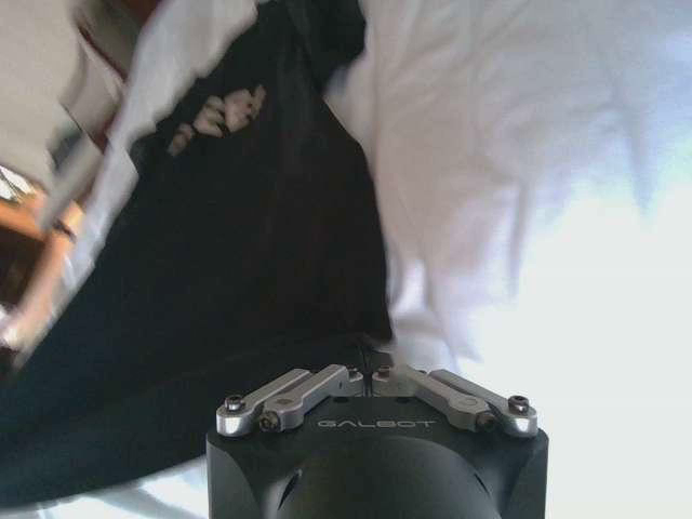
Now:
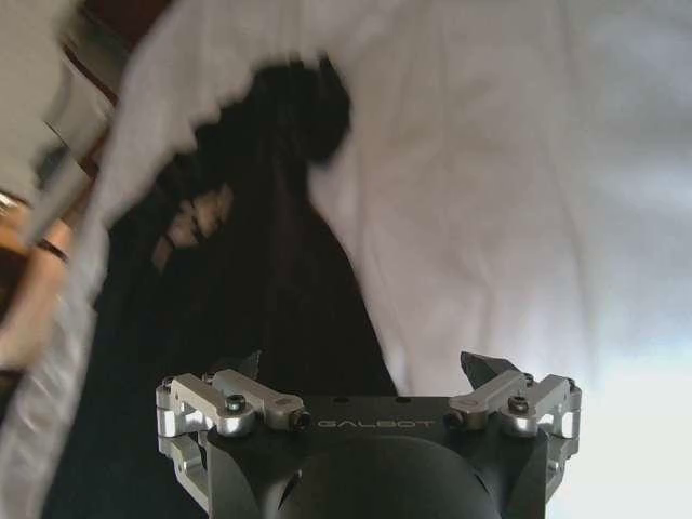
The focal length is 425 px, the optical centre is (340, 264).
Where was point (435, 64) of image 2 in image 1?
out of view
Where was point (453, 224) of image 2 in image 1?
[480, 121]
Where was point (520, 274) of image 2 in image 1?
[559, 162]
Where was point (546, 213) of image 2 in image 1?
[591, 94]
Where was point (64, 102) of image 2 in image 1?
[79, 84]
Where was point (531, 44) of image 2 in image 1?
out of view
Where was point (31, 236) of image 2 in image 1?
[48, 218]
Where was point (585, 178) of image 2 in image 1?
[640, 49]
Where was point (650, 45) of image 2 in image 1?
out of view
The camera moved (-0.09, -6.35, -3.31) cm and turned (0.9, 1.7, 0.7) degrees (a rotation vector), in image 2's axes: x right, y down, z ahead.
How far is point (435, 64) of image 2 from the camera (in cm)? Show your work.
In image 1: out of view, so can't triangulate
Depth ≈ 39.5 cm
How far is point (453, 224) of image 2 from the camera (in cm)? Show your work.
In image 1: (480, 121)
Lens distortion: small
With the camera's turn undone = (480, 121) rotated by (-0.9, -1.7, -0.7) degrees = (464, 128)
Parallax in y = 128 - 224 = -96 px
Pixels from centre = 128 - 264 = -136 px
Depth = (focal length · move down - pixels from centre · move ahead) / parallax = (425 · (-6.35) - (-136) · (-3.31)) / (-96) = (-2698.75 - 450.16) / (-96) = -3148.91 / (-96) = 32.8 cm
